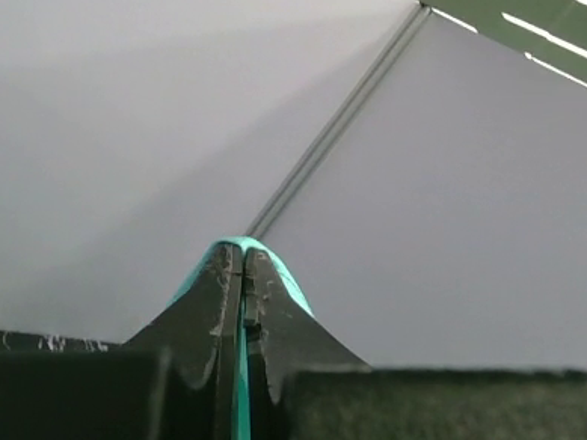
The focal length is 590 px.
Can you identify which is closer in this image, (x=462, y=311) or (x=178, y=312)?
(x=178, y=312)

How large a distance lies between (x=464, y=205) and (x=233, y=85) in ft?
1.47

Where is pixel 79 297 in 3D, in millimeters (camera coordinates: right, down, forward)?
(-405, 147, 1094)

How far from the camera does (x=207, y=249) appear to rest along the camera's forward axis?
122.5 cm

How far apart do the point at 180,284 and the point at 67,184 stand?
39.5 cm

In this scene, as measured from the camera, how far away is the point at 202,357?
79 mm

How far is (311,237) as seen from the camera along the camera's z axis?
1.19 meters

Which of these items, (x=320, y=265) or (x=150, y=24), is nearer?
(x=150, y=24)

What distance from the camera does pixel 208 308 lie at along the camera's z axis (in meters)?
0.10

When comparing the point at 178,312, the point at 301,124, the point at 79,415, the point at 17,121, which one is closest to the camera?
the point at 79,415

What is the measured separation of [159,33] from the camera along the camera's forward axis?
2.785ft

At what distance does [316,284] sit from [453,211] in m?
0.30

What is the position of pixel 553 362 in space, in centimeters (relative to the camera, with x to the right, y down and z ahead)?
(38.6, 21.2, 91.5)

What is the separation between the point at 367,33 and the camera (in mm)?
1096

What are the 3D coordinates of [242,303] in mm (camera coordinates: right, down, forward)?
(-9, 15, 105)

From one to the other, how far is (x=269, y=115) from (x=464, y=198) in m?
0.38

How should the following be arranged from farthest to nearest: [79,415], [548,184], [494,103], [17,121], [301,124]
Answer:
[301,124] → [494,103] → [548,184] → [17,121] → [79,415]

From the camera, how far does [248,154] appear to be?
3.672ft

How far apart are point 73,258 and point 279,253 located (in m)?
0.41

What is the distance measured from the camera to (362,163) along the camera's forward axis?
45.86 inches

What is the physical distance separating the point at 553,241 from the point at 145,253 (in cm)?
71.4

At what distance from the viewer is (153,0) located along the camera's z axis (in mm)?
810
